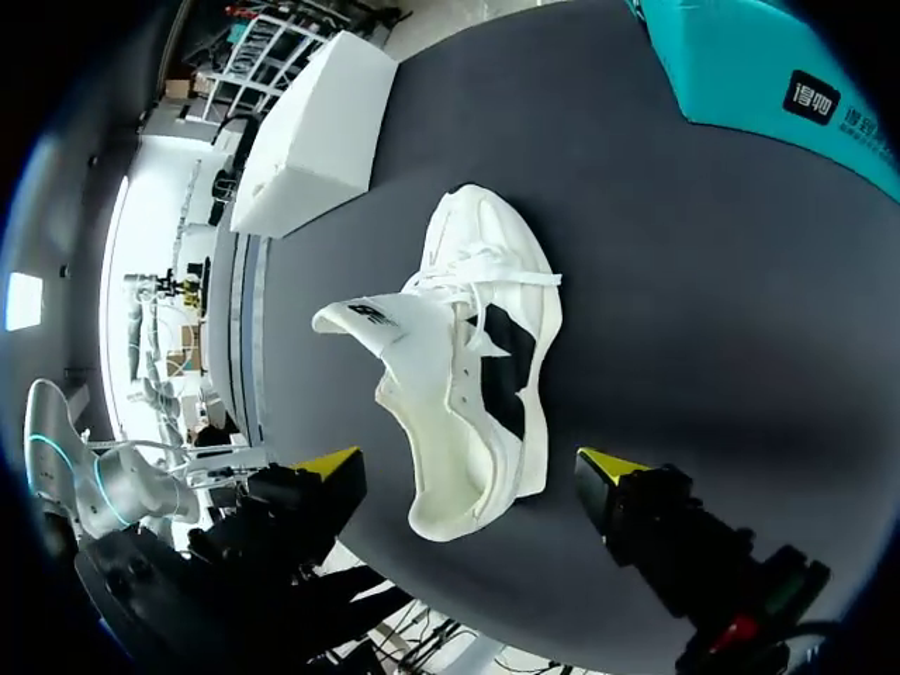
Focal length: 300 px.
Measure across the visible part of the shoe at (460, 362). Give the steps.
Real span ≈ 15.1 cm
Opposite edges: (379, 403), (562, 312)
Span in pixels = √((562 − 379)² + (403 − 312)²) = 204 px
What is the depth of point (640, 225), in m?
0.19
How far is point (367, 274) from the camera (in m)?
0.38
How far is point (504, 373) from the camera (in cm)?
20.2
